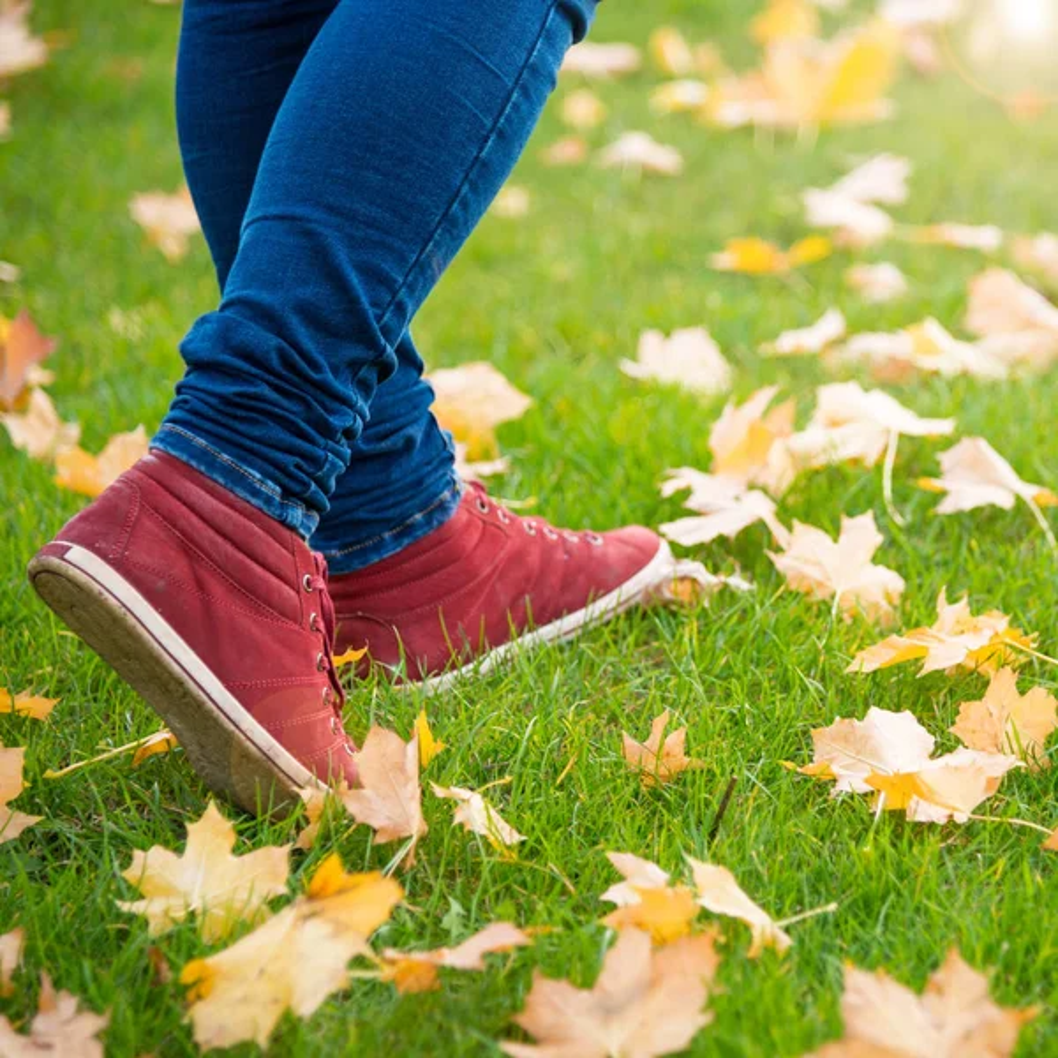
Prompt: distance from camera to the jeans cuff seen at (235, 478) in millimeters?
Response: 1117

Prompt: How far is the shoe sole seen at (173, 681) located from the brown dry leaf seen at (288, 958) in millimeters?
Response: 187

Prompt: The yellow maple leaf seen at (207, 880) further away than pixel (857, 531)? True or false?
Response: false

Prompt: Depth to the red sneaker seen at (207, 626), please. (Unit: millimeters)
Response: 1120

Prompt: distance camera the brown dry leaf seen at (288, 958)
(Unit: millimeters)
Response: 1005

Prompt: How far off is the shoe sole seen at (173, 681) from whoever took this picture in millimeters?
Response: 1111

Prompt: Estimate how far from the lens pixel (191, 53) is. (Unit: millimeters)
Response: 1286

